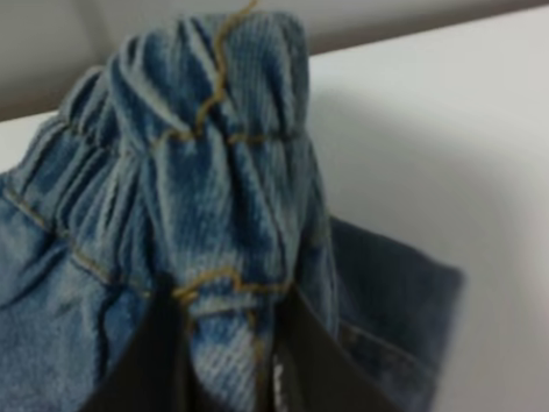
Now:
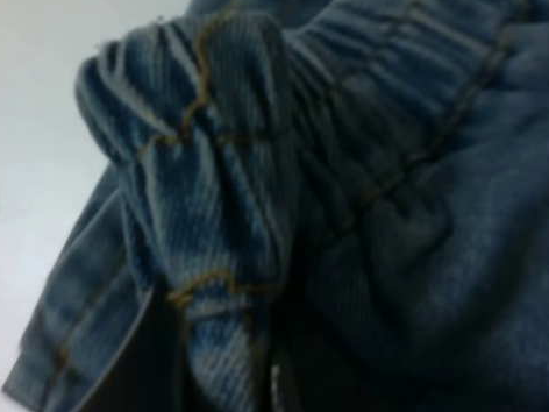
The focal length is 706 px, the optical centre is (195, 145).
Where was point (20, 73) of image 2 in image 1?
out of view
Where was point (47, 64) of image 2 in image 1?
out of view
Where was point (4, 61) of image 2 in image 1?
out of view
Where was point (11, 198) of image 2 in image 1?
out of view
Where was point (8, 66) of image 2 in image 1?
out of view
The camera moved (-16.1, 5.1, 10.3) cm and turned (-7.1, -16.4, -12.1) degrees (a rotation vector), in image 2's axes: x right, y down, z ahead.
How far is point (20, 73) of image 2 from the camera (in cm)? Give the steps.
Same point in image 1: out of view, so can't triangulate
Estimated depth ~ 25.0 cm
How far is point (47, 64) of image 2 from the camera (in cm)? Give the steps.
Same point in image 1: out of view, so can't triangulate
Estimated depth ~ 24.9 cm
